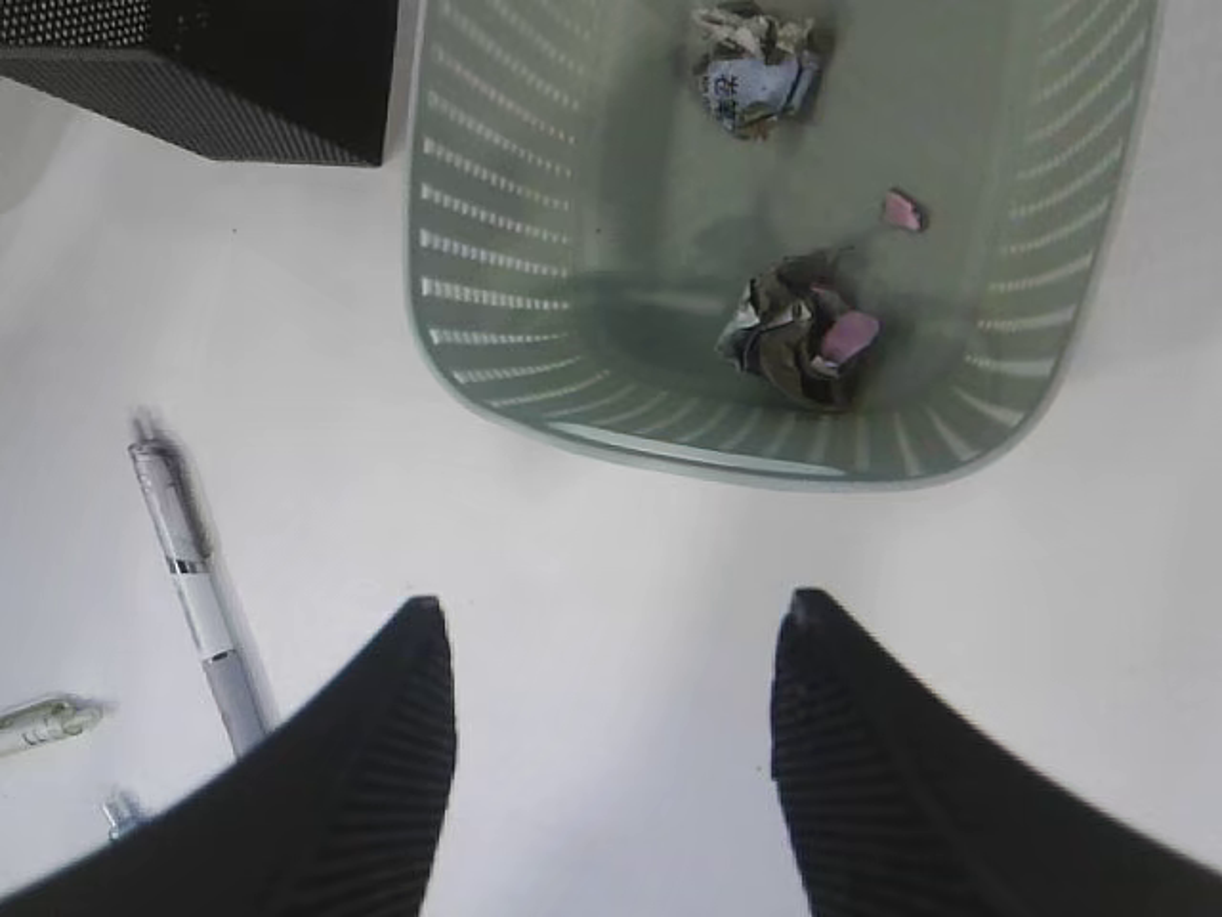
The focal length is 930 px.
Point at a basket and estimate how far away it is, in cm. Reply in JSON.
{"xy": [764, 449], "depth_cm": 22.7}
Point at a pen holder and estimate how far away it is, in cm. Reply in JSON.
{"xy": [210, 65], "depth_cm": 24.3}
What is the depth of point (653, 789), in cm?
30.2
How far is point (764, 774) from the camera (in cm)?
29.2
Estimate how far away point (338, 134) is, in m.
0.302
